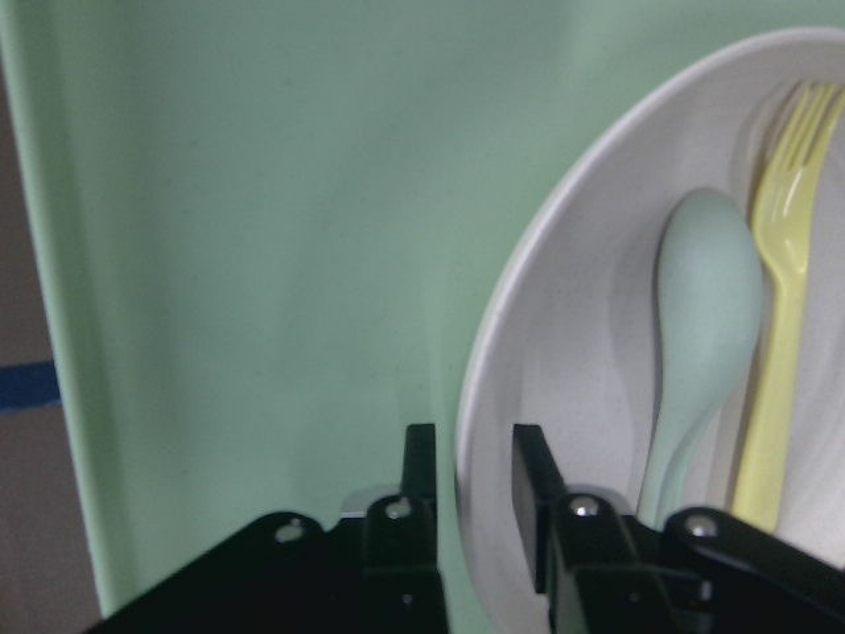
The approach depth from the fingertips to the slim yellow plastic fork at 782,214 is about 41 mm.
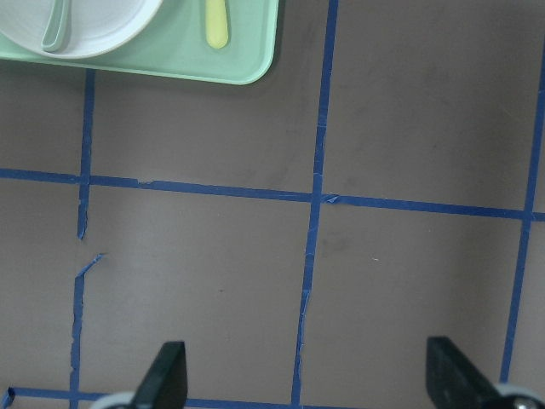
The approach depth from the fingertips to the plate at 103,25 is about 260 mm.
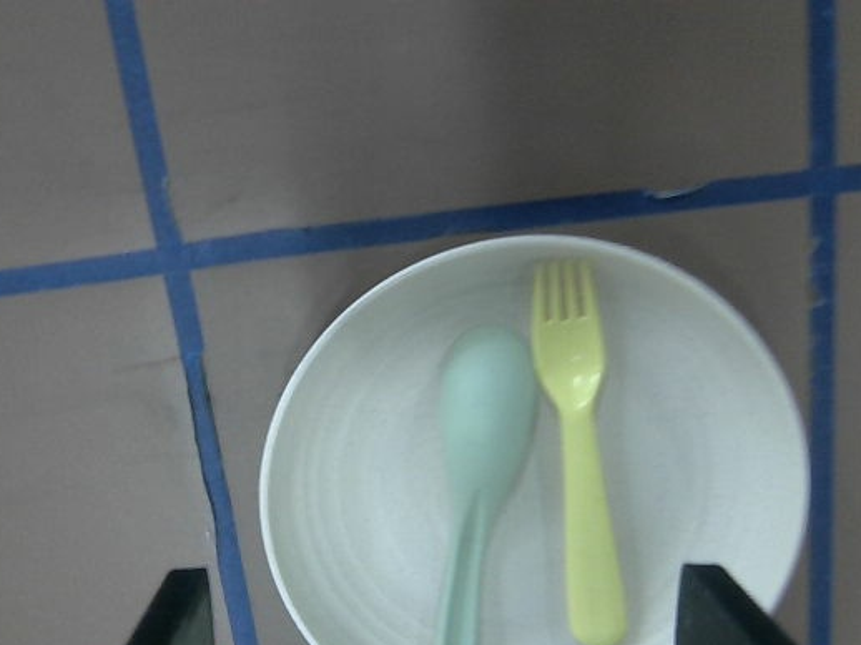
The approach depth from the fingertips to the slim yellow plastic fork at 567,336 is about 132 mm.
